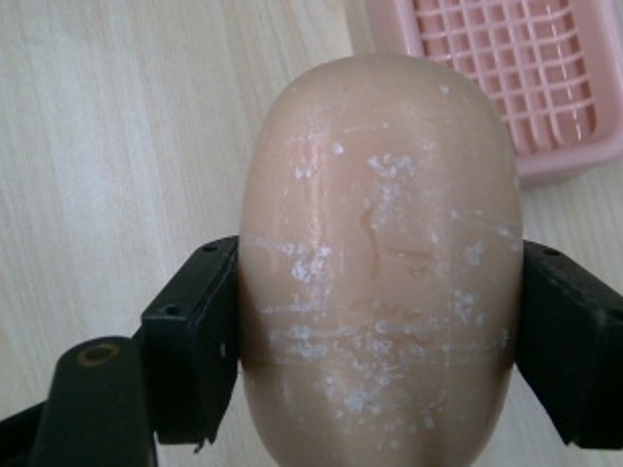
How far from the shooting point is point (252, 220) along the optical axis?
0.267 feet

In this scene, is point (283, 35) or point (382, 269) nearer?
point (382, 269)

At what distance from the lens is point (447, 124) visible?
7.4cm

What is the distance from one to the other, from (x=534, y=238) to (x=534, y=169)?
44 mm

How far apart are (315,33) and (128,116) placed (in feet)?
0.286

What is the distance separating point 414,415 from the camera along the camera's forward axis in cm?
7.3

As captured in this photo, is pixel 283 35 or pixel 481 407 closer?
pixel 481 407

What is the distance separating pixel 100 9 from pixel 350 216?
0.179 metres

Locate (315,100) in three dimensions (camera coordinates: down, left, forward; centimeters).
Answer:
(-2.3, -0.1, 7.7)

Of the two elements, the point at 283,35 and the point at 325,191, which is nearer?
the point at 325,191

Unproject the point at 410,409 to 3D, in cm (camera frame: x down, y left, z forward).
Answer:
(2.9, -1.7, 7.3)

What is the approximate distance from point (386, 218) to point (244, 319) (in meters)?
0.034

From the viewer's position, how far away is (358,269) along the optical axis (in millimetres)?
72

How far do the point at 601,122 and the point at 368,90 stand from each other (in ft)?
0.435

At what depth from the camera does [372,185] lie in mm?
72

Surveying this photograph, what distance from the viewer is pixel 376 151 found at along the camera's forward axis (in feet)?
0.236

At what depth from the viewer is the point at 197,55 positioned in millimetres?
190

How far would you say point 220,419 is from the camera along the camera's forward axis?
78 millimetres

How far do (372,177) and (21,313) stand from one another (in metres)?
0.170

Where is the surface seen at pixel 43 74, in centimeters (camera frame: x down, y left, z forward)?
(-6.7, 11.2, 18.8)

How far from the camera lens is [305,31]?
0.629ft
